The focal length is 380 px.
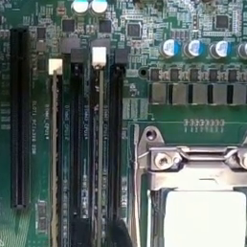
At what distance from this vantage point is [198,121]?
204 millimetres

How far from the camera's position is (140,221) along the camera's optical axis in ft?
0.659

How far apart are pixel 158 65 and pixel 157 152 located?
0.147 ft

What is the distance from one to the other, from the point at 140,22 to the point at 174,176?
8.1cm

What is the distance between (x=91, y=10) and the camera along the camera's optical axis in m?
0.186

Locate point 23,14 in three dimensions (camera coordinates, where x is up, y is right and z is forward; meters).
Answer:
(0.055, -0.051, 0.185)

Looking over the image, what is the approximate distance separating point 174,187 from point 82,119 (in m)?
0.059

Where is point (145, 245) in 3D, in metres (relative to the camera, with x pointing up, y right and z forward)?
(-0.064, 0.011, 0.202)

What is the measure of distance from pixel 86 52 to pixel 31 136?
2.03 inches

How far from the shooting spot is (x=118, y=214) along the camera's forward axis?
200 mm

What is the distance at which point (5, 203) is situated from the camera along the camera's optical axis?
0.631ft

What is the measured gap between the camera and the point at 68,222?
0.639 feet

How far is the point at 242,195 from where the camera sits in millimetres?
206

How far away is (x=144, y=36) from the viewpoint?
196 mm

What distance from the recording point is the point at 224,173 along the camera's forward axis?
204mm

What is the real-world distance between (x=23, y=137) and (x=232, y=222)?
0.384 ft

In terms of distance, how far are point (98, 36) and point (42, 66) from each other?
0.033 m

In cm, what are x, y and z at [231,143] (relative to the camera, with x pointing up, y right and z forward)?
(-1.0, 5.6, 20.7)
